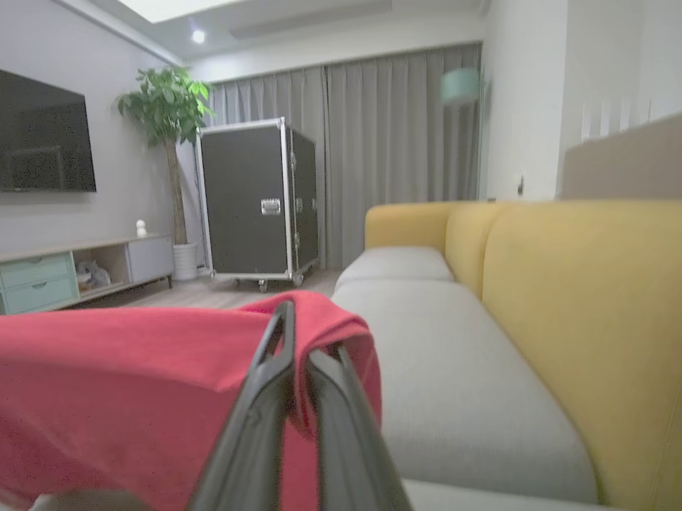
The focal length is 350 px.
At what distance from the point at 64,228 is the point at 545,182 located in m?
2.927

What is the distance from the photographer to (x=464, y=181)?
11.410 ft

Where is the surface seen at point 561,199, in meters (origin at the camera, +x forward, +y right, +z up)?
(1.594, 0.919, 0.233)

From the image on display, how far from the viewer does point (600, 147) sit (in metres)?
1.293

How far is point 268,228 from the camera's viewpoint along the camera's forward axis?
265.8 centimetres

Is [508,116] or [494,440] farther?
[508,116]

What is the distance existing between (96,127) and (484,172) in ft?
10.431

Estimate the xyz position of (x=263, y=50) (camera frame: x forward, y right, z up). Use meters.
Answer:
(3.583, -0.779, 2.063)

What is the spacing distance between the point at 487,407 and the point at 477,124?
3301 mm

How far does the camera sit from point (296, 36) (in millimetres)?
3515

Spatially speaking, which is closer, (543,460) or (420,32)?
(543,460)

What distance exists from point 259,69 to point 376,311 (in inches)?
134.05

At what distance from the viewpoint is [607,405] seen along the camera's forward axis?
53.7 cm

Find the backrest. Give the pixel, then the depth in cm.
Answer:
(616, 319), 54.8 cm

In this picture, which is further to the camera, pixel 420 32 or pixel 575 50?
pixel 420 32

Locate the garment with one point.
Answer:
(91, 383)

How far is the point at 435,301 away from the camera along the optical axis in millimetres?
1198

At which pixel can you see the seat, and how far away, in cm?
[454, 383], 65.4 cm

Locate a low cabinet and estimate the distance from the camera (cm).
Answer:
(19, 281), 165.8 cm

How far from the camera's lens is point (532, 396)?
63.9cm

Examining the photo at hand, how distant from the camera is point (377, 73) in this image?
11.434 feet
